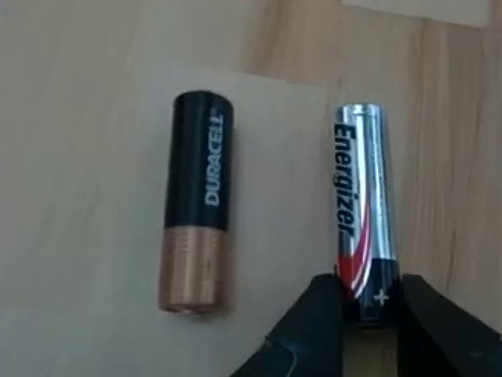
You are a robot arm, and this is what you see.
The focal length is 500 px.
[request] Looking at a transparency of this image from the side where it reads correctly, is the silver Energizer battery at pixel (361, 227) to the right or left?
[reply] Right
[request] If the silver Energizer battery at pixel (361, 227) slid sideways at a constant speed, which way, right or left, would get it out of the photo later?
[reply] Left
